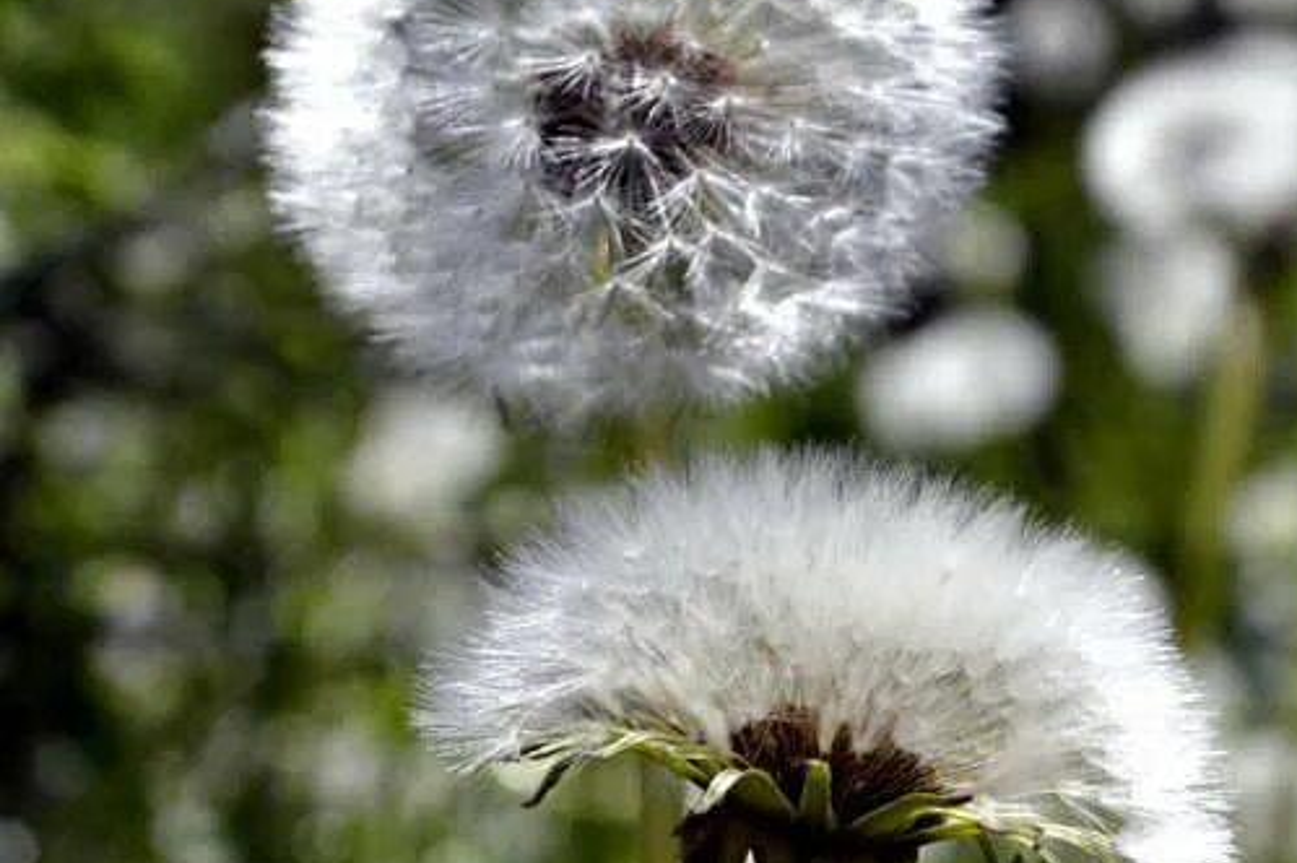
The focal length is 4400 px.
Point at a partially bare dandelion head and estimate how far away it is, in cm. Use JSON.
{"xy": [632, 105], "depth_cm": 25.3}
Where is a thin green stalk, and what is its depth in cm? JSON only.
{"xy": [1220, 461], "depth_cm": 48.9}
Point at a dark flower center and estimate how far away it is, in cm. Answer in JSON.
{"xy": [632, 118], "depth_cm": 25.3}
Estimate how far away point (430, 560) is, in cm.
66.9
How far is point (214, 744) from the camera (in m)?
0.637
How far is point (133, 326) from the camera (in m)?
0.473
